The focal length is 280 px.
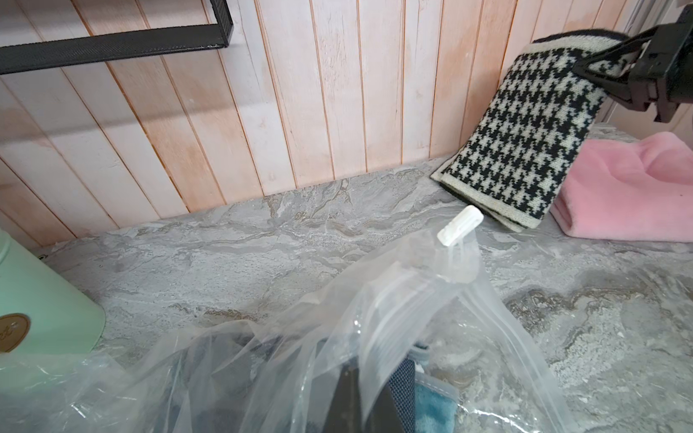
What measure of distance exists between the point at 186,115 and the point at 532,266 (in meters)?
0.532

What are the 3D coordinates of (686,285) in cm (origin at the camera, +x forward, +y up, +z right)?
(32.3, -7.9, 41.6)

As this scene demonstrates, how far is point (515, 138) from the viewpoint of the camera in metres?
0.395

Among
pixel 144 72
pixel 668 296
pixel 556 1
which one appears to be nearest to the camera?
pixel 668 296

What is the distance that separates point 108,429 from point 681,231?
0.696m

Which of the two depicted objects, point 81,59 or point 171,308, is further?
point 171,308

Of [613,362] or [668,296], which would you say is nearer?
[613,362]

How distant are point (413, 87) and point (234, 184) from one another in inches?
14.00

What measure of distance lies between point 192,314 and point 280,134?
0.932 feet

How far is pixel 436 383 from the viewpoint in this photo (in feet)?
0.813

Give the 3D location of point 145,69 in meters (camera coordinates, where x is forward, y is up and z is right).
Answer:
(0.393, 0.184, -0.267)

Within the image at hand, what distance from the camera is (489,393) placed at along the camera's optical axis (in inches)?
10.67

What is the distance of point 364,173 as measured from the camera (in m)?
0.567

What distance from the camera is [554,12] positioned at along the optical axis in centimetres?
46.9

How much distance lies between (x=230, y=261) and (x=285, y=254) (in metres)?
0.078

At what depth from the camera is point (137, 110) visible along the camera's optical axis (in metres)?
0.419

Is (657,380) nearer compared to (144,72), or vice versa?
(657,380)

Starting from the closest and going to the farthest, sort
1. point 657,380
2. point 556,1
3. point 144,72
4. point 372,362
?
1. point 372,362
2. point 657,380
3. point 144,72
4. point 556,1

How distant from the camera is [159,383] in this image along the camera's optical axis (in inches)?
11.90

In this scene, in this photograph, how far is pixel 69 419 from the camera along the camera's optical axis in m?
0.293

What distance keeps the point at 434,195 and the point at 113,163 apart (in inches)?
19.98

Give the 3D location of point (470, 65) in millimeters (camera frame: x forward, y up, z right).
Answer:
(491, 253, 223)

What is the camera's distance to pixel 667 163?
0.407 meters
